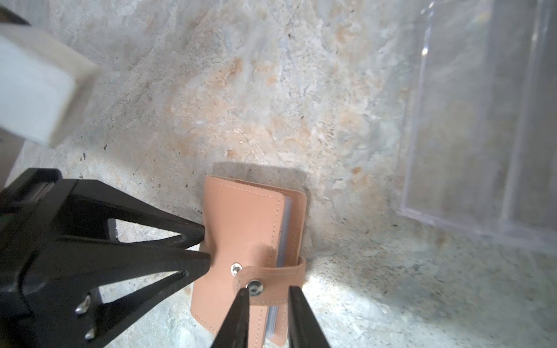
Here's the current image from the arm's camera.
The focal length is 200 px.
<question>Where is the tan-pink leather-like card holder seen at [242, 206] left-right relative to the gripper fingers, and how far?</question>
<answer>left 2.0 cm</answer>
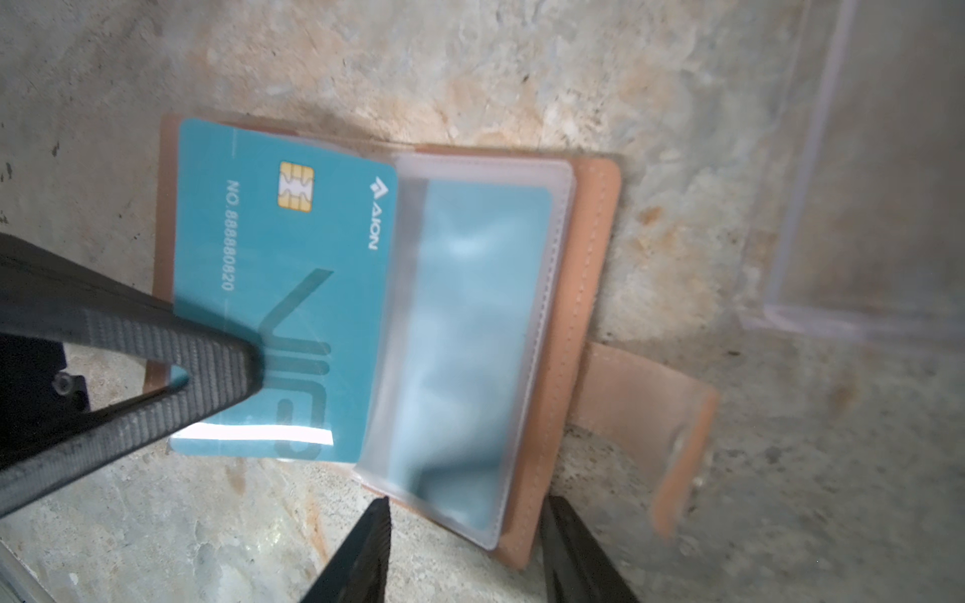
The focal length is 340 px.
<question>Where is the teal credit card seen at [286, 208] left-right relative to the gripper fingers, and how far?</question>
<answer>left 5.1 cm</answer>
